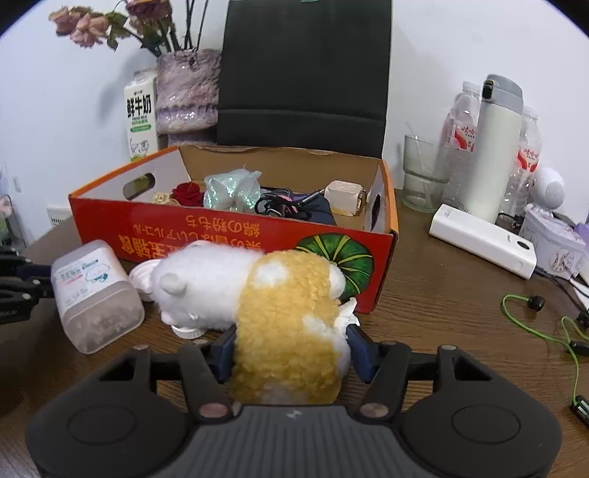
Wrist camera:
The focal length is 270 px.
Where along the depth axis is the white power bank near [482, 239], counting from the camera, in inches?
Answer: Looks like 10.7 inches.
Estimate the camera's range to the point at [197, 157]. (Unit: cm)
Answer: I'd estimate 40.4 centimeters.
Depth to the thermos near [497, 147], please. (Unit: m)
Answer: It's 0.262 meters away.
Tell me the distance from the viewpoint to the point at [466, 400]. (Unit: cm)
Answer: It's about 5.2 centimeters away.
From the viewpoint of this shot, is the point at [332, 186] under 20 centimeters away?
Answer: no
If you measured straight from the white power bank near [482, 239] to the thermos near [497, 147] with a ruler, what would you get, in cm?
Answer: Around 13.1 centimeters, point to point.
